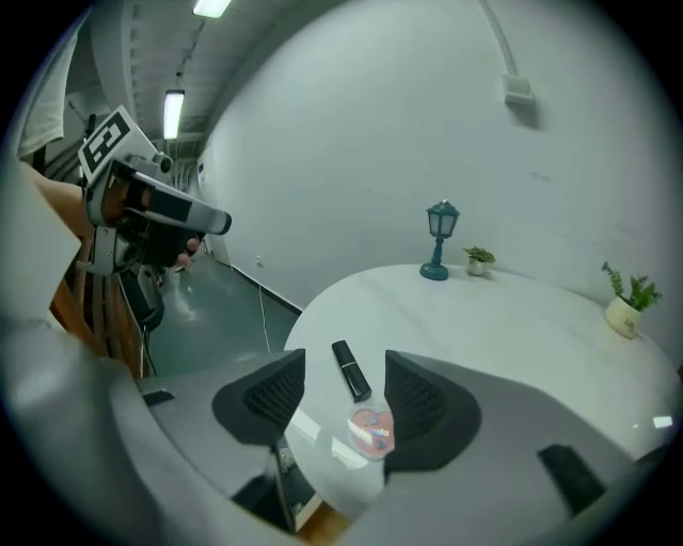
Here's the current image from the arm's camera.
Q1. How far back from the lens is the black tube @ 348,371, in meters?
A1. I'd say 0.169 m.

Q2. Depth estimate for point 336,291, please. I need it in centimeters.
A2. About 36.0 cm from the camera.

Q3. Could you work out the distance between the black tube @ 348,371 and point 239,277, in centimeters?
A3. It's about 244.1 cm.

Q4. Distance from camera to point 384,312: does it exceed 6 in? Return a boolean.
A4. true

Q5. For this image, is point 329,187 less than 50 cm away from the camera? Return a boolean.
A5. false

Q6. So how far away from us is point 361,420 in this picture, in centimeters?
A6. 13.0 cm, roughly.

